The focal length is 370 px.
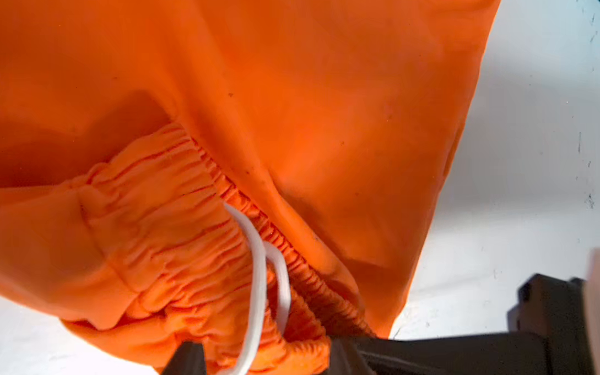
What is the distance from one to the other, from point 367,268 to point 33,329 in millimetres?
168

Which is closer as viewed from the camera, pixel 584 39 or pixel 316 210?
pixel 316 210

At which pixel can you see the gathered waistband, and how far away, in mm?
(183, 223), 132 mm

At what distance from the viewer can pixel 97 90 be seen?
13.4cm

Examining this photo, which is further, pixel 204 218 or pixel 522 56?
pixel 522 56

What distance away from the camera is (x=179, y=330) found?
5.28 inches

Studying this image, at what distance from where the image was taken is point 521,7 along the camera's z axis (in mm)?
327

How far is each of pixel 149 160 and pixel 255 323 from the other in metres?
0.067

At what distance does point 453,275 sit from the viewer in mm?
298

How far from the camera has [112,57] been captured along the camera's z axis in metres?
0.136

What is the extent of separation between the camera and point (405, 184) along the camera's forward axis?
24.3 centimetres

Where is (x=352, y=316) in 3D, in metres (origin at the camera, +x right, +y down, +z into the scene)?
(0.024, 0.057, 0.187)

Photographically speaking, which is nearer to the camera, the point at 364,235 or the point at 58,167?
the point at 58,167

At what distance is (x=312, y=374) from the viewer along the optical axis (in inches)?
6.07

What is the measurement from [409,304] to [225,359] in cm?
16.7

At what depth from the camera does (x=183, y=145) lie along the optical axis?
0.450 ft

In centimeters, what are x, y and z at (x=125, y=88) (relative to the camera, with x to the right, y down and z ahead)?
(-6.9, -3.7, 13.9)

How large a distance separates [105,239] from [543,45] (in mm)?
401
